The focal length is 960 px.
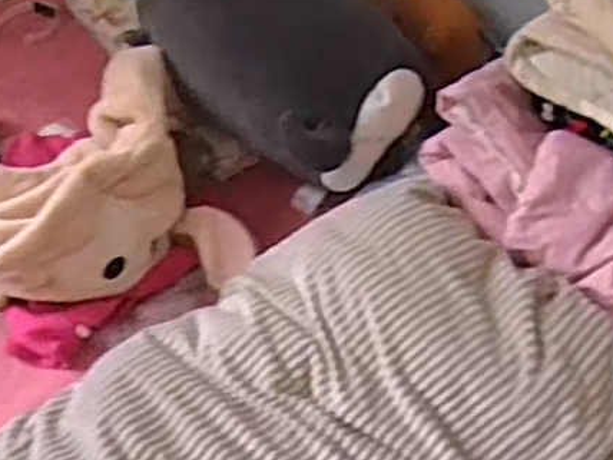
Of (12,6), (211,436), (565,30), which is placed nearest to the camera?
(211,436)

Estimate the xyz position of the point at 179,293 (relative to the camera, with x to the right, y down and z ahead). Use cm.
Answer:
(-14.3, 7.1, 107.6)

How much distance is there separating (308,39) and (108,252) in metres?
0.324

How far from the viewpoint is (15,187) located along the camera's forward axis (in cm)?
102.4

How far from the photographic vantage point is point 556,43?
999 millimetres

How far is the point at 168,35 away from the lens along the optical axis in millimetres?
1125

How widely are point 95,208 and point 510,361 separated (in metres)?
0.455

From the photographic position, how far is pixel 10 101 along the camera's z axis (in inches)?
50.95

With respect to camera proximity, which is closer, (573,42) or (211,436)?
(211,436)

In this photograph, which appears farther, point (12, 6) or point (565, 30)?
point (12, 6)

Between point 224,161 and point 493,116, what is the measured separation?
35.0 cm

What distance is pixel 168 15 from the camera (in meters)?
1.126

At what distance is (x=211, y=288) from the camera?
3.560 feet

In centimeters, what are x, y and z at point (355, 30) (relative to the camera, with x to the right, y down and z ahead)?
(5.5, -22.3, 108.2)

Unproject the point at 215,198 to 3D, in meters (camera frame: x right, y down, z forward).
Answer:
(-0.118, -0.040, 1.231)

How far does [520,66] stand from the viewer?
1023mm

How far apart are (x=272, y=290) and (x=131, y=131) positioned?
244 millimetres

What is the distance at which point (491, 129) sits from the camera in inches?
40.79

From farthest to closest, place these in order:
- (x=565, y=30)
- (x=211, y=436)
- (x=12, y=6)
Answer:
1. (x=12, y=6)
2. (x=565, y=30)
3. (x=211, y=436)

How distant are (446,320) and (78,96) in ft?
2.075

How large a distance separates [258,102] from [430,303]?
31.2cm

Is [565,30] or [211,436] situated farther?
[565,30]

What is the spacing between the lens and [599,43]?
0.958m
